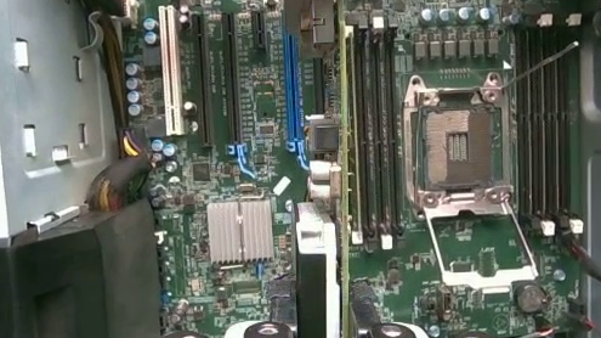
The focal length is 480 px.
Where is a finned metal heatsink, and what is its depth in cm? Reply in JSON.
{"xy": [238, 224], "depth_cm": 33.3}
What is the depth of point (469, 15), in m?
0.34
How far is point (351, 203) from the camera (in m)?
0.34
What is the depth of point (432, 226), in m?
0.34
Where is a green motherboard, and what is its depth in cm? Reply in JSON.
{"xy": [236, 157], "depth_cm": 33.3}
